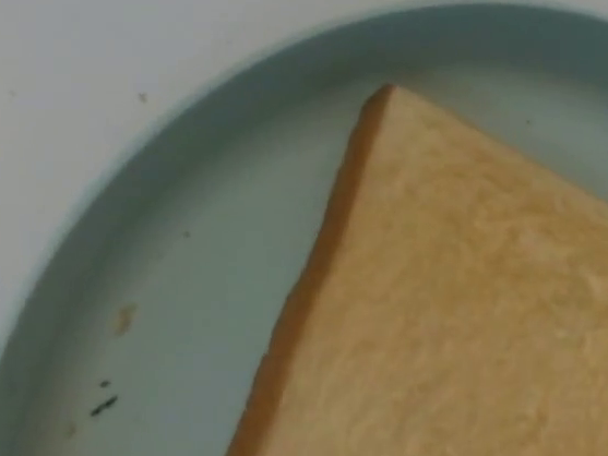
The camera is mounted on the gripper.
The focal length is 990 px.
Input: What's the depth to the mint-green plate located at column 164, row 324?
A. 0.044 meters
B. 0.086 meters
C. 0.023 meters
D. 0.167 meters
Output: D
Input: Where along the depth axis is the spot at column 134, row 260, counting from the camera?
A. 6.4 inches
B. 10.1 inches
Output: A
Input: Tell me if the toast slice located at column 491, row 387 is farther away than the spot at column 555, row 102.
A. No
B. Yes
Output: A
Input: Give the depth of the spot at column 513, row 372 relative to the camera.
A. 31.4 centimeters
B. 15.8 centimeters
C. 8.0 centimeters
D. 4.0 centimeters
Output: B
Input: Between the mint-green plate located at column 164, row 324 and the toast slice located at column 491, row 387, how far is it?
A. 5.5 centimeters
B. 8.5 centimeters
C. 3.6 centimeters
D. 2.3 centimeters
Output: A
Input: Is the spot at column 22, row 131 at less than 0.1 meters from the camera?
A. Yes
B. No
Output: B
